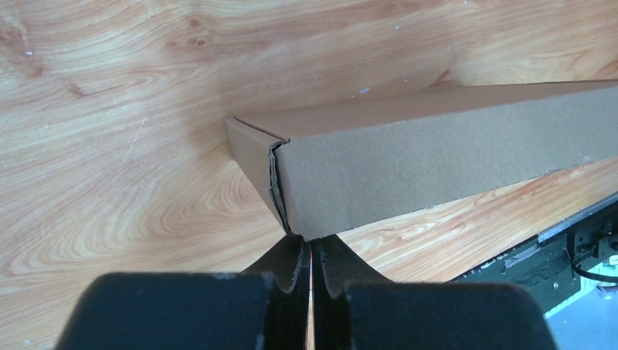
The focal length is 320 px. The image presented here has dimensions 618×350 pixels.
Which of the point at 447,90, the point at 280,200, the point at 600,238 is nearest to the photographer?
the point at 280,200

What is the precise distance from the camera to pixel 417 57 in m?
0.252

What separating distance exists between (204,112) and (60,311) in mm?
160

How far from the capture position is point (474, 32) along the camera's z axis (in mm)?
265

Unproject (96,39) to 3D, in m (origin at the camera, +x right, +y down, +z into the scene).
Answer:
(-0.123, -0.078, 0.176)

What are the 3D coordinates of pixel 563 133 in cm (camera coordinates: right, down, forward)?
(9.8, -1.8, 12.3)

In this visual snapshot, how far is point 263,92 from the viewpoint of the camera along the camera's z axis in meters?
0.216

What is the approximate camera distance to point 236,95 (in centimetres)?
21.0

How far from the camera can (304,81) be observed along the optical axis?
0.734 ft

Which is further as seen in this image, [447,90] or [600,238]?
[600,238]

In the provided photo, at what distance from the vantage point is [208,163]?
0.701 feet

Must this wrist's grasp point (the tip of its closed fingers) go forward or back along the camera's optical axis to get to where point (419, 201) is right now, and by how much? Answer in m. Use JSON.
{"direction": "back", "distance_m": 0.042}

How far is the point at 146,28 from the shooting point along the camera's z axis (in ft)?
0.601

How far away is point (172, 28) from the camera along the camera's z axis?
0.616 feet

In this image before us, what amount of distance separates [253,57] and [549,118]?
0.168 metres

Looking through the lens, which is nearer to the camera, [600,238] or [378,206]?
[378,206]

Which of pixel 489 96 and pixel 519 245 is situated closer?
pixel 489 96

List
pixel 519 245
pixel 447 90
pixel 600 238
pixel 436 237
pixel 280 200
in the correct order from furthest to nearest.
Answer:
pixel 600 238, pixel 519 245, pixel 436 237, pixel 447 90, pixel 280 200

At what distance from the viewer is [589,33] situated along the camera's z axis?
31.5 cm

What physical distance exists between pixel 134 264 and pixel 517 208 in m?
0.366

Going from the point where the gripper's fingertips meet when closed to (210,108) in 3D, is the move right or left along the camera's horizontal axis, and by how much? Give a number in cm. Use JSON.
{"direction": "left", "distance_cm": 6.7}

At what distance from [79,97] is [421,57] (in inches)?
9.43

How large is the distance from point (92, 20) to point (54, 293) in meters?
0.169

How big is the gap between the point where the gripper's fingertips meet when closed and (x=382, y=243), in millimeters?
155

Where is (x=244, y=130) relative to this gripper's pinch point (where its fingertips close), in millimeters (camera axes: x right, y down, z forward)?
(-32, -40, 0)

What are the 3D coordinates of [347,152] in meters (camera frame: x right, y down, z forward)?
(0.011, -0.008, 0.101)

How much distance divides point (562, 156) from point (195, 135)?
19.6cm
